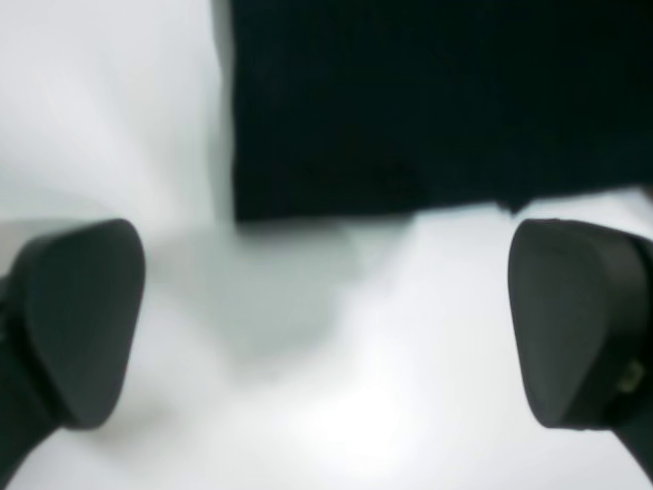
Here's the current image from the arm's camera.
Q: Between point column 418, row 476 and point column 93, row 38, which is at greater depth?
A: point column 418, row 476
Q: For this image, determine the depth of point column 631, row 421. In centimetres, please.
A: 7.1
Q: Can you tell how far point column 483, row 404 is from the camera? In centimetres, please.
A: 14.7
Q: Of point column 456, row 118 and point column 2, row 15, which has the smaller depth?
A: point column 2, row 15
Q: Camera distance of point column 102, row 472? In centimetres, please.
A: 11.8
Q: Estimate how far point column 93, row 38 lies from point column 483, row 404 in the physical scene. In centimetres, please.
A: 14.5
